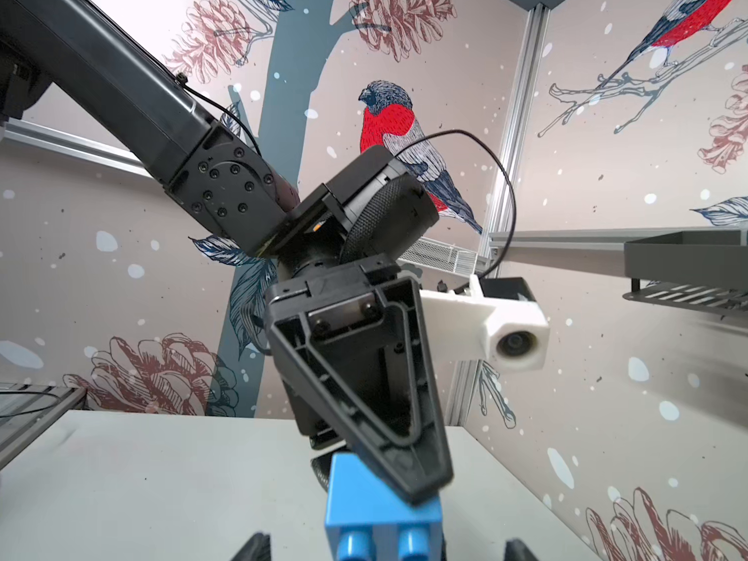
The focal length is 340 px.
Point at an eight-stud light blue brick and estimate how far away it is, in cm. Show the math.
Pixel: (384, 533)
Endpoints: (326, 514), (441, 514)
Span in pixels = 441 − 326 = 115 px
Actual span ≈ 3.2 cm
Depth = focal length × actual span ÷ span in pixels = 340 × 3.2 ÷ 115 = 9.5 cm
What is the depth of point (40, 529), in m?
0.304
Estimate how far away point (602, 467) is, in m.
0.520
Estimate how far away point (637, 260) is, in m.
0.381
